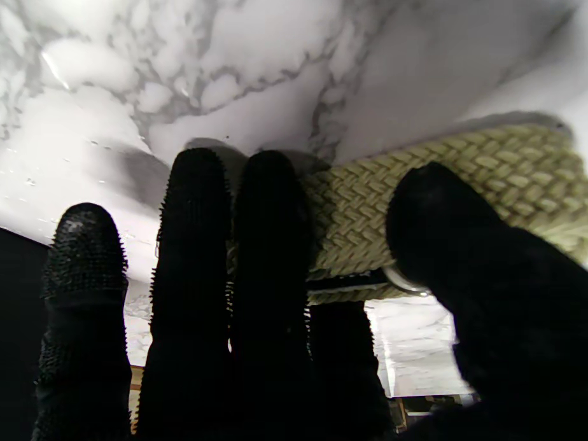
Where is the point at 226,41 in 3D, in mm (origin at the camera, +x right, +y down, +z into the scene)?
(-15, -41, 78)

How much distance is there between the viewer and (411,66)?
3.46 inches

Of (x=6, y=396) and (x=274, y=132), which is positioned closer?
(x=274, y=132)

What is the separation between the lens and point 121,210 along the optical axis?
0.14 metres

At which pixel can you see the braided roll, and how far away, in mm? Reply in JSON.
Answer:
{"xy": [494, 179], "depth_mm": 93}

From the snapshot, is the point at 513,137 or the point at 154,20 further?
the point at 513,137

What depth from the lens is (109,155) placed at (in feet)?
0.35

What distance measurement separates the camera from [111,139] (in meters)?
0.10

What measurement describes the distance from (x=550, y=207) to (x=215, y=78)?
87 millimetres

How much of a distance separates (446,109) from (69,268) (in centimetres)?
11.1

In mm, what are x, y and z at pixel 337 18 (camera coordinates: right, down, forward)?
(9, -43, 77)

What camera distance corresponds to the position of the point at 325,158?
11.3 centimetres

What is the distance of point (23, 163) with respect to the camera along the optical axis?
10.9 cm

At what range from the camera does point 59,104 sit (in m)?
0.09

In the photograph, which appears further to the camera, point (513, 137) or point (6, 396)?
point (6, 396)

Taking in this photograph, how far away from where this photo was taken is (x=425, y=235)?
0.08 m

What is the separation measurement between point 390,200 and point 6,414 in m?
0.17
